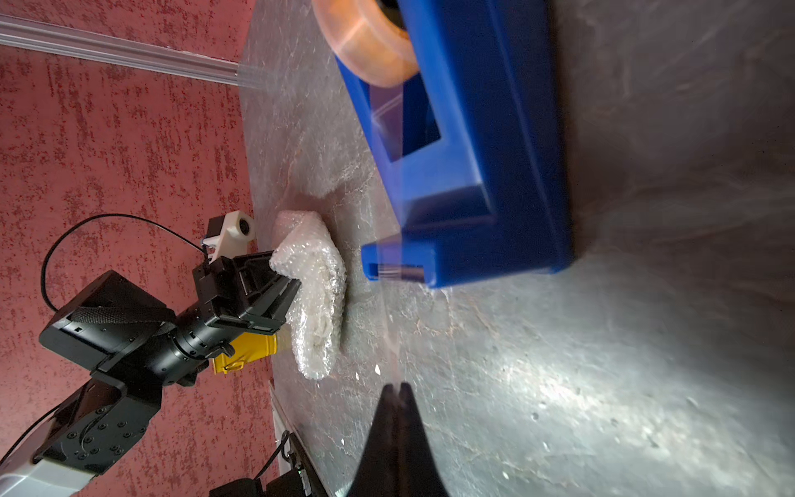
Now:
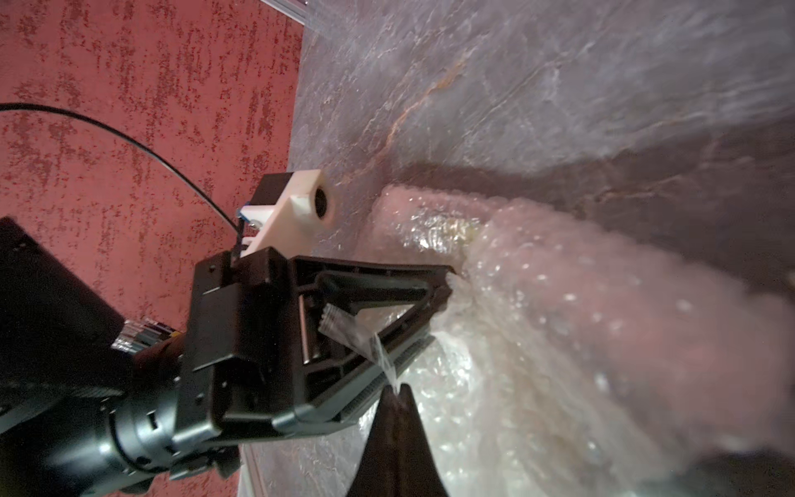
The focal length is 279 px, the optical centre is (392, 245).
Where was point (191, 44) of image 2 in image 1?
[163, 129]
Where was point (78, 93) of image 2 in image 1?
[101, 187]
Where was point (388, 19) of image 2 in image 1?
[275, 107]
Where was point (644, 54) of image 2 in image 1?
[332, 154]
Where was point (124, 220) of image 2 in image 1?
[150, 263]
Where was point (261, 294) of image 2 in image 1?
[222, 275]
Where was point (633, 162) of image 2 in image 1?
[337, 193]
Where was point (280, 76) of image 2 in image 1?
[232, 130]
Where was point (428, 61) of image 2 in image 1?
[291, 139]
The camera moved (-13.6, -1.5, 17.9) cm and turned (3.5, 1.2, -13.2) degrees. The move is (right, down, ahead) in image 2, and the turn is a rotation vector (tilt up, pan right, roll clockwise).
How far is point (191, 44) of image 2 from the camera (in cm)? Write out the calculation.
In image 1: (163, 129)
Lens distortion: small, but non-square pixels can throw off triangulation
Estimated depth ≈ 43.7 cm
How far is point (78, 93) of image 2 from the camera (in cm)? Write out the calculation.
In image 1: (101, 187)
Lens distortion: small, but non-square pixels can throw off triangulation
Estimated depth ≈ 37.6 cm
